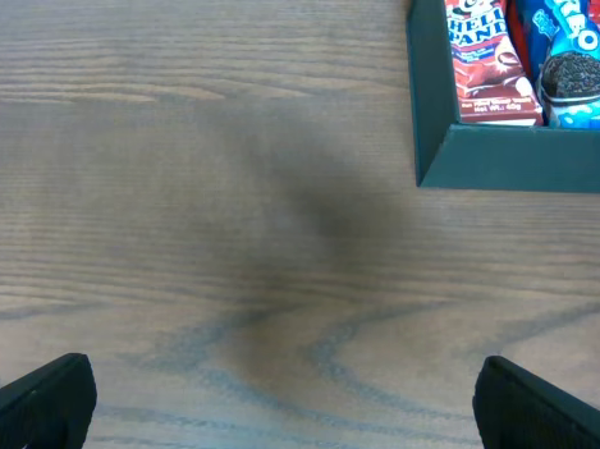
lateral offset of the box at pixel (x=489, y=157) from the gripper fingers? Right by 14.1 centimeters
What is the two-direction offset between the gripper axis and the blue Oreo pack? Right by 18.9 centimeters and up by 5.8 centimeters
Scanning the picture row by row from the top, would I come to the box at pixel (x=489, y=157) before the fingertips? Yes
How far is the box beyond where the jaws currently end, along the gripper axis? 20.3 centimeters
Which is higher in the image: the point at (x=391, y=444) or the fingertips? The fingertips
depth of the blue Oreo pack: 26.9 centimeters
